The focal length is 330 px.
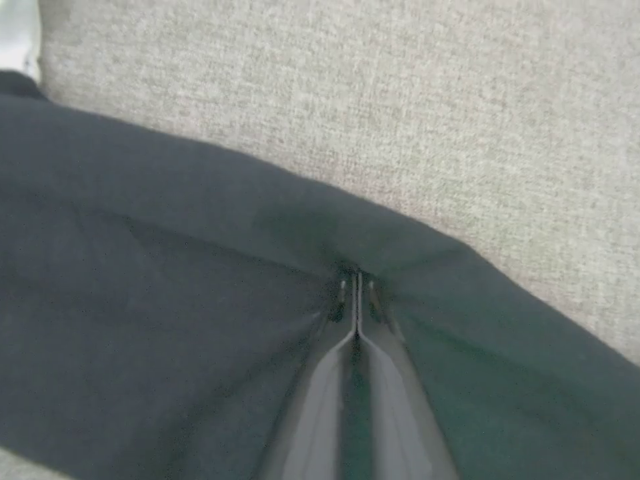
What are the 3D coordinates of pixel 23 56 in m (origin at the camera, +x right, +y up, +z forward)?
(-0.080, 0.050, 0.093)

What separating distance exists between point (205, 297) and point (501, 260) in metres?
0.088

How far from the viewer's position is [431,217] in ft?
0.321

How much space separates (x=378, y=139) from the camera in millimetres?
99

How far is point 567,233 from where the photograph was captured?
102 millimetres

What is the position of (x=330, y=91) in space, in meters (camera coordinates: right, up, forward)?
(0.003, 0.045, 0.099)

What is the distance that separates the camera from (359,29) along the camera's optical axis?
0.335 feet

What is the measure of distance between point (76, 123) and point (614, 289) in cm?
16.8

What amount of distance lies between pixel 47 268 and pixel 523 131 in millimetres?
143

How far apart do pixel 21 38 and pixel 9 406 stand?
0.314 ft

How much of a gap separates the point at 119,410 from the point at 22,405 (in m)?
0.023

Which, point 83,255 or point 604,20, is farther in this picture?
point 604,20

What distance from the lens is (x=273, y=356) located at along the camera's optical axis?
8.8 centimetres

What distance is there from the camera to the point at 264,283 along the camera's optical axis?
0.091 m

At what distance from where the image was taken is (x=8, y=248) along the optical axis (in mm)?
86

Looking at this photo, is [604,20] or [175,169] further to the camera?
[604,20]

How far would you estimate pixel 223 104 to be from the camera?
0.317 ft

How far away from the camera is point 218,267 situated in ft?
0.298

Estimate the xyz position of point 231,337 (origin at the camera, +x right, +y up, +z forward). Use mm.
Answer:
(-23, -25, 88)
